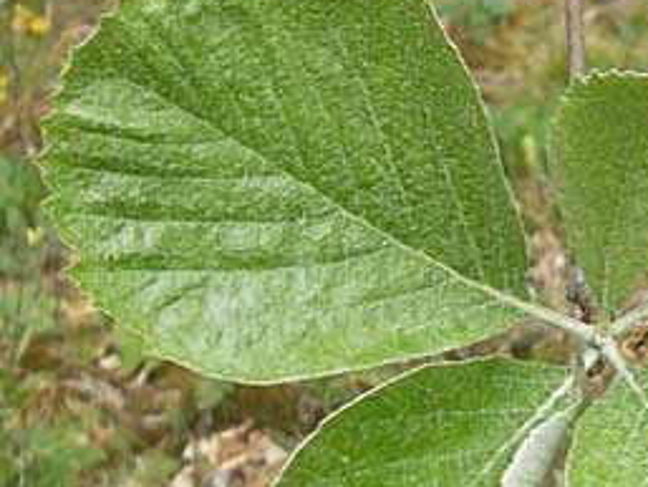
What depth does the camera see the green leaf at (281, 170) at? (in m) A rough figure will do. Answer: The camera is 0.32 meters from the green leaf at (281, 170).
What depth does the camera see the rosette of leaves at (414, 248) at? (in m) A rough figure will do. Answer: The camera is 0.32 meters from the rosette of leaves at (414, 248).
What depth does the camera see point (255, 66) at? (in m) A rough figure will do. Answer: The camera is 0.31 meters from point (255, 66).
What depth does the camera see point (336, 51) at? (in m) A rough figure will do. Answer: The camera is 0.31 meters from point (336, 51).
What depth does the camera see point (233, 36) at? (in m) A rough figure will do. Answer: The camera is 0.31 meters from point (233, 36).
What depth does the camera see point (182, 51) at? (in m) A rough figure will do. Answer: The camera is 0.31 meters from point (182, 51).
